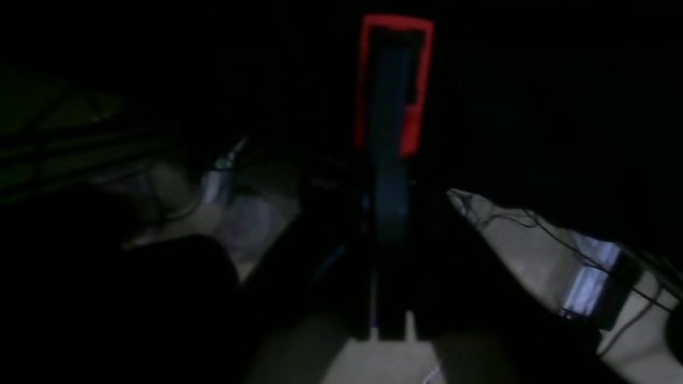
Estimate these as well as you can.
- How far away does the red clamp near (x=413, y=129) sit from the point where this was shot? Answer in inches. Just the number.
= 7.1
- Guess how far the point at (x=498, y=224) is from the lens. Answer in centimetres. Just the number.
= 94.0
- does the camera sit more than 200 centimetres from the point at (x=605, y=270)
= nope
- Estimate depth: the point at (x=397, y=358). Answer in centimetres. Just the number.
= 108.0
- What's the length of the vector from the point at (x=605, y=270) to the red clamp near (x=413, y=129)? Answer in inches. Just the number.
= 34.3
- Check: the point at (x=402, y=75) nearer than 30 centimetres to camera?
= yep
